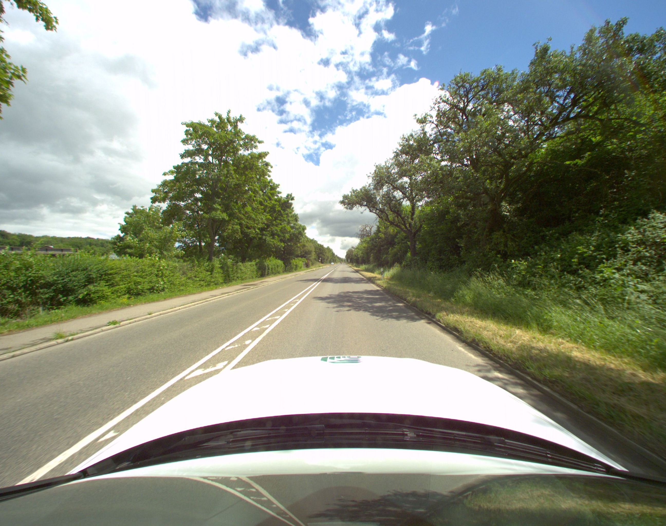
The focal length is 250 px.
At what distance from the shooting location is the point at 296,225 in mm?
43121

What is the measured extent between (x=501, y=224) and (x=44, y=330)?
15.9m

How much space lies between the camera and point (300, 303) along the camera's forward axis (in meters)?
9.41

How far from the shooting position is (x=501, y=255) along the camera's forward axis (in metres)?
11.0

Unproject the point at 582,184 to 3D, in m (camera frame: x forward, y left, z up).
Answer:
(11.58, -11.37, 3.56)

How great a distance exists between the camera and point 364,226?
151ft

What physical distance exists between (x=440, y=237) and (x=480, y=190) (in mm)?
7253

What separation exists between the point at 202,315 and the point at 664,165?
14853mm

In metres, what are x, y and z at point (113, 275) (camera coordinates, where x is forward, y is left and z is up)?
(10.88, 9.81, -0.63)

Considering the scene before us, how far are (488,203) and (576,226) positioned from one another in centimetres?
329

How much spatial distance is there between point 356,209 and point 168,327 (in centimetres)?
2021

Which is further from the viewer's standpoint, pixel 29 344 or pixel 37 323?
pixel 37 323

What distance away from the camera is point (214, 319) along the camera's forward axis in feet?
24.1

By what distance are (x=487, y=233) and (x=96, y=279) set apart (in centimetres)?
1614

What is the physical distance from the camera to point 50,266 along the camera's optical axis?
8969 millimetres

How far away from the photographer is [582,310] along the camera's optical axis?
5571 millimetres

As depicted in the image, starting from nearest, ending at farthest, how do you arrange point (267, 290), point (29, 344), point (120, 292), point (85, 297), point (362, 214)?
point (29, 344), point (85, 297), point (120, 292), point (267, 290), point (362, 214)

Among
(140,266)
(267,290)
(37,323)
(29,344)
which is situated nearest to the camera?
(29,344)

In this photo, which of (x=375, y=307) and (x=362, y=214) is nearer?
(x=375, y=307)

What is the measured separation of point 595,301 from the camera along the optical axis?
5.70 m

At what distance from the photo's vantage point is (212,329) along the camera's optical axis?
620 cm

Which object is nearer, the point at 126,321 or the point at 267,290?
the point at 126,321

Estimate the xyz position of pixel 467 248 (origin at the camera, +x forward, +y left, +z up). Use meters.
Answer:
(12.70, -6.62, 0.65)
